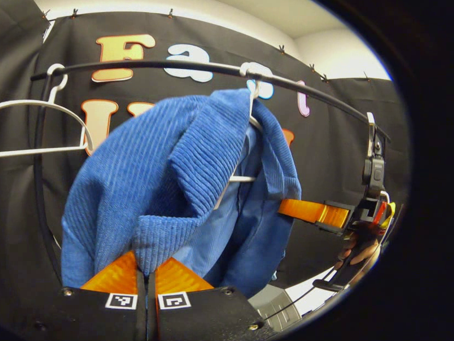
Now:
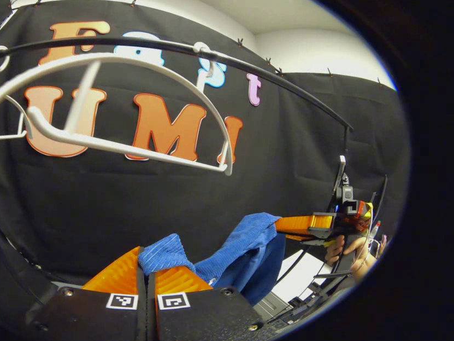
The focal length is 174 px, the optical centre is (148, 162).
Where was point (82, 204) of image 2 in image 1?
hidden
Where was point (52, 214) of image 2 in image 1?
hidden
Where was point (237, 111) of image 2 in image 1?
[288, 123]
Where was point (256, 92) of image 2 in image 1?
[305, 102]
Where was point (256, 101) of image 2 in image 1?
[306, 111]
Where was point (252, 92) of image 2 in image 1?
[301, 102]
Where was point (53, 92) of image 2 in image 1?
[109, 106]
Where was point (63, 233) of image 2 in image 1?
hidden
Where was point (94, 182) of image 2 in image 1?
hidden
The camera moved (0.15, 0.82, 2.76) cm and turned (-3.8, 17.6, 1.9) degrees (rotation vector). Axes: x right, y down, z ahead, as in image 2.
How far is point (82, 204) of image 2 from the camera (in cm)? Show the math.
Same point in image 1: hidden, so can't triangulate
Estimated depth ≈ 73.9 cm
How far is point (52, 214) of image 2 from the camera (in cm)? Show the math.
Same point in image 1: hidden, so can't triangulate
Estimated depth ≈ 70.5 cm
